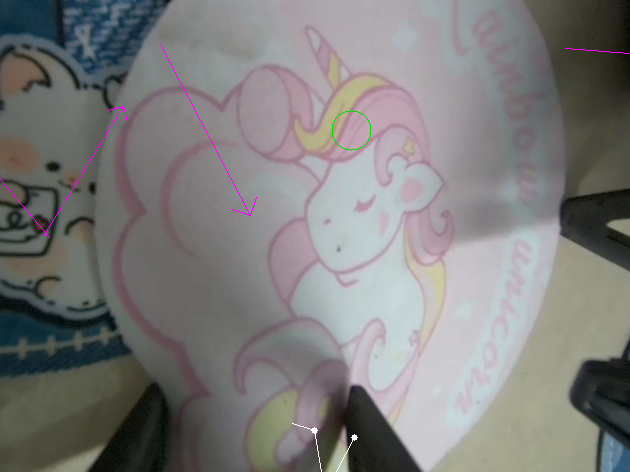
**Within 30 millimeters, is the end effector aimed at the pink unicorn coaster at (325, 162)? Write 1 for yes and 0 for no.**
0

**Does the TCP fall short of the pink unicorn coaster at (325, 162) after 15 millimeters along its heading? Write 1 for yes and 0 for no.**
1

